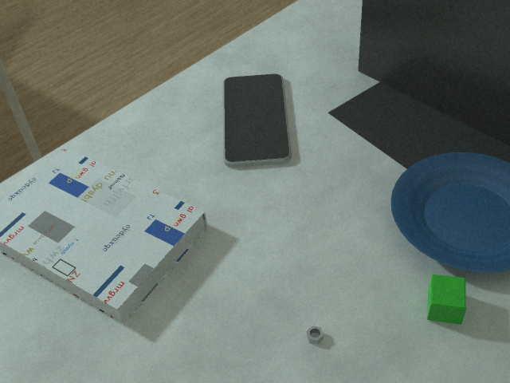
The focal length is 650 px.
Q: Find which of the phone near (255, 121) and the nut near (315, 330) lies farther from the camera.
[A] the phone
[B] the nut
A: A
Q: Depth check: is point (107, 282) in front of point (245, 30) from the camera's point of view?
[A] Yes
[B] No
A: A
Q: the depth at the block near (446, 299)?
[A] 117.7 centimetres
[B] 54.3 centimetres
A: B
Q: From where this photo was taken, how far away is the book near (96, 232)?
[A] 95.0 centimetres
[B] 61.8 centimetres
A: B
Q: Seen from the camera, which is farther off, point (238, 216) or point (50, 138)?
[A] point (50, 138)
[B] point (238, 216)
A: A
Q: How far apart are the phone near (255, 121) and the book near (96, 232) in real space, point to point?
[A] 22.5 centimetres
[B] 42.4 centimetres
A: A
Q: I'd like the distance from the camera to point (71, 187).
[A] 66.1 centimetres
[B] 32.6 centimetres
A: A
